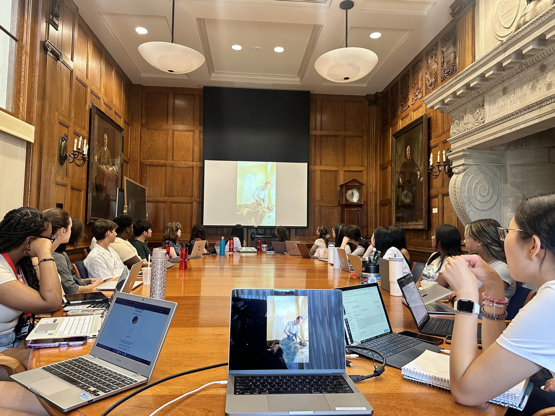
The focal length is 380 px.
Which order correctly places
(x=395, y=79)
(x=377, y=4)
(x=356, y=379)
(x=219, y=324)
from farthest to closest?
(x=395, y=79), (x=377, y=4), (x=219, y=324), (x=356, y=379)

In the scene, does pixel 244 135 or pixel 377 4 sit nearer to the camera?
pixel 377 4

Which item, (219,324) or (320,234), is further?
(320,234)

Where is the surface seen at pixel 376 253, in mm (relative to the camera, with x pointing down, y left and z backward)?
(418, -908, -3490)

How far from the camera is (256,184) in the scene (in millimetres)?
8203

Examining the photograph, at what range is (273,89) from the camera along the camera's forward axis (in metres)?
8.26

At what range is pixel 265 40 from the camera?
21.0 feet

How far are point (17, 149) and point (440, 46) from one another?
5884 mm

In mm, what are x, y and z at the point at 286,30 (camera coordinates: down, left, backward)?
(-2835, -143, -6039)

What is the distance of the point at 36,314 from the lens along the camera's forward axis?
1857 mm

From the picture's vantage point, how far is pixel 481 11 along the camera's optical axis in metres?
4.62

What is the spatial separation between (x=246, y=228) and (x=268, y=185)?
3.40 ft

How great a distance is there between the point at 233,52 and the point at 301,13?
1.85 meters

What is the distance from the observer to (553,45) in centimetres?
332

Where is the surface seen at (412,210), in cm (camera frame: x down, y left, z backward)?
(5, -236, -663)

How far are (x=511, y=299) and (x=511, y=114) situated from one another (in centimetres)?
263

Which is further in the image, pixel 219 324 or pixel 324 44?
pixel 324 44

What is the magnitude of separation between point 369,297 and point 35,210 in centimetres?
166

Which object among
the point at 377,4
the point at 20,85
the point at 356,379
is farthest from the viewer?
the point at 377,4

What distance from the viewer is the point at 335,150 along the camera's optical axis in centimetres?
852

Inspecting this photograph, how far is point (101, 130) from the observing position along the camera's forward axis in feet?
20.5

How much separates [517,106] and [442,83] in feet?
6.63

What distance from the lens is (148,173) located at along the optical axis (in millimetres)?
8164
